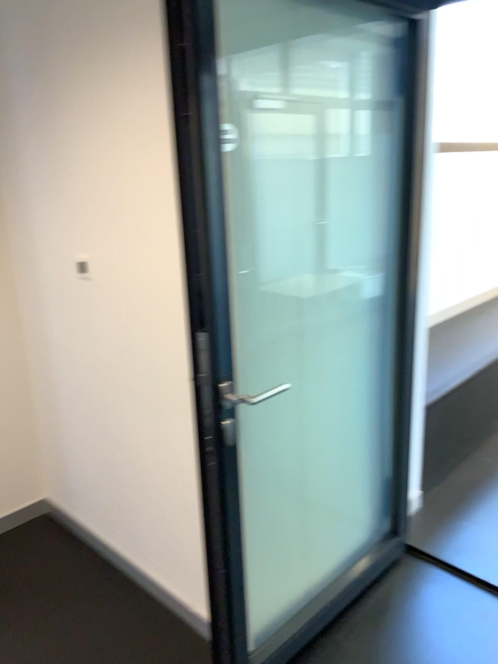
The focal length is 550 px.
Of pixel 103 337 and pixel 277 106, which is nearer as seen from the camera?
pixel 277 106

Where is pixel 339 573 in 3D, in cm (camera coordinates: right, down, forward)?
(33, 90, 200)

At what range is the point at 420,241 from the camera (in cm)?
197

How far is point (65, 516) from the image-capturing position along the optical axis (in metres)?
2.65

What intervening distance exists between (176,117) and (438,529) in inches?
78.9

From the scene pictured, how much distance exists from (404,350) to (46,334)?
147 centimetres

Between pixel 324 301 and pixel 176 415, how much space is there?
1.99 ft

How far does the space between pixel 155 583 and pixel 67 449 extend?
0.72 meters

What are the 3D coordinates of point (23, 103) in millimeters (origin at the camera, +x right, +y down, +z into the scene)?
(-820, -807, 2021)

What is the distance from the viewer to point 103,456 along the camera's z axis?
223 centimetres

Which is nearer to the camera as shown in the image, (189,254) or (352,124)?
(189,254)

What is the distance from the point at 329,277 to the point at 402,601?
48.4 inches

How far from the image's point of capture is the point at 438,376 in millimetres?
2748

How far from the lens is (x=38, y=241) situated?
7.23 feet

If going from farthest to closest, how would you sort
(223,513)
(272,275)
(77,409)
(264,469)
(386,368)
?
(77,409) > (386,368) > (264,469) > (272,275) > (223,513)

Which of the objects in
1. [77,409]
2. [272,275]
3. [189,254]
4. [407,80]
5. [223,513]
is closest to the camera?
[189,254]

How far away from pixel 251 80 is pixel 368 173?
24.0 inches

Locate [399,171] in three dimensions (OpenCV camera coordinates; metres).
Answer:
(0.53, -0.53, 1.93)

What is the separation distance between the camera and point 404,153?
189 cm

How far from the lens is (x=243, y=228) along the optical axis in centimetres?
147

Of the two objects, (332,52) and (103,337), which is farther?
(103,337)

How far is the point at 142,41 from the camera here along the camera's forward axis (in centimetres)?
149

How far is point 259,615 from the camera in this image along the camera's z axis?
178 centimetres
